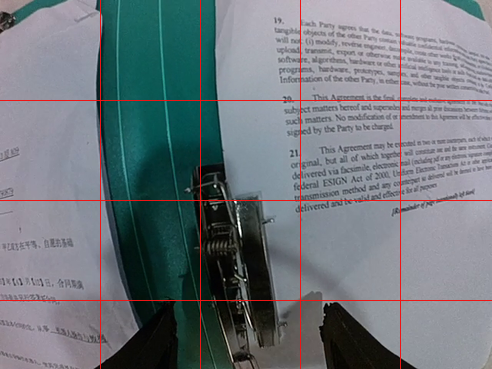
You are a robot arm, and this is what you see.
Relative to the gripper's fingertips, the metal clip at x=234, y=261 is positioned 0.6 centimetres left, 1.9 centimetres up and 1.3 centimetres forward.
